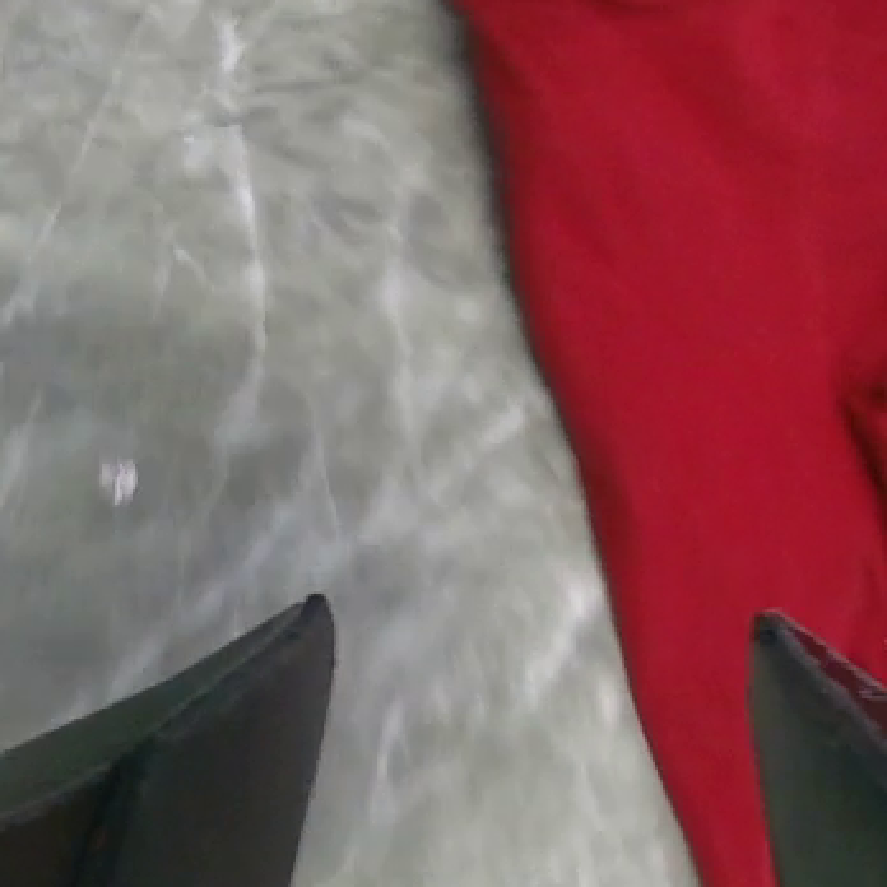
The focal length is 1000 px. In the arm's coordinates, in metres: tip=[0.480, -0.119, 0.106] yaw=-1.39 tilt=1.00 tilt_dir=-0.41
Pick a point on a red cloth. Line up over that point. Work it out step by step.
Red cloth: pixel (771, 154)
Where the gripper would land: (281, 557)
Error right in the image: about 0.141 m
Error up in the image: about 0.105 m
Image right, in the arm's axes = (cos(yaw), sin(yaw)) = (cos(-1.39), sin(-1.39)) = (0.180, -0.984)
Image up, in the arm's axes = (-sin(yaw), cos(yaw)) = (0.984, 0.180)
Move = error right * image right + error up * image up = 0.141 * (0.180, -0.984) + 0.105 * (0.984, 0.180) = (0.129, -0.120) m
Goal = tip + move = (0.480, -0.119) + (0.129, -0.120) = (0.609, -0.239) m
Length of the move = sqrt(0.129^2 + (-0.120)^2) = 0.176 m
Lined up already (within 0.02 m)? 0.176 >= 0.02, so no
